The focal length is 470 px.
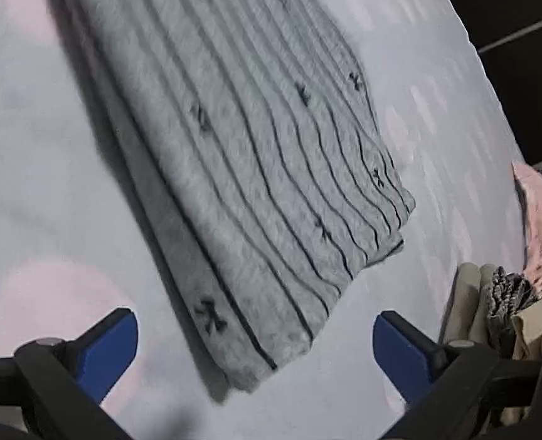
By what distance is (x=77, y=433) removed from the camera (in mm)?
61

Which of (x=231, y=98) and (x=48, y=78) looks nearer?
(x=48, y=78)

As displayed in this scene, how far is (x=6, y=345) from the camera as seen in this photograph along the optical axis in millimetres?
148

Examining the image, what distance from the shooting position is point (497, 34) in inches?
81.82

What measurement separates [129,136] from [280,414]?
0.173 m

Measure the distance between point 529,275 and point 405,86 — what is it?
1.926 feet

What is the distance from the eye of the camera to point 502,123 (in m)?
1.329

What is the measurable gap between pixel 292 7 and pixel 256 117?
0.168 m

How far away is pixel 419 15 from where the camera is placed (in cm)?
84.3

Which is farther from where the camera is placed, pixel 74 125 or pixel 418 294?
pixel 418 294

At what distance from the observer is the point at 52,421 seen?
0.211 ft

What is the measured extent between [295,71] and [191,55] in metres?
0.118

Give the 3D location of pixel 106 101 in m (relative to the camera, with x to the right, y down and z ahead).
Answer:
(-0.079, -0.057, 0.211)

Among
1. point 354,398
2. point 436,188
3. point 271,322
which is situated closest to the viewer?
point 271,322

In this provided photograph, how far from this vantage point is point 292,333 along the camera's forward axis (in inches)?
9.62

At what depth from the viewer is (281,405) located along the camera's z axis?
10.16 inches

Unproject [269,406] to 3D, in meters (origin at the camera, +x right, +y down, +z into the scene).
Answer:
(-0.001, 0.105, 0.250)

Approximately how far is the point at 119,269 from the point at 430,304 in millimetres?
350

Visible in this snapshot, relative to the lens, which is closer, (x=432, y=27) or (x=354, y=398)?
(x=354, y=398)

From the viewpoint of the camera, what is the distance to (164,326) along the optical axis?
0.696 feet

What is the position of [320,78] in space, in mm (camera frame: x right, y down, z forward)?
(43, -122, 390)

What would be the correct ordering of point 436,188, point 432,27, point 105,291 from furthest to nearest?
point 432,27 → point 436,188 → point 105,291

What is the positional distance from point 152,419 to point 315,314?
0.366 feet
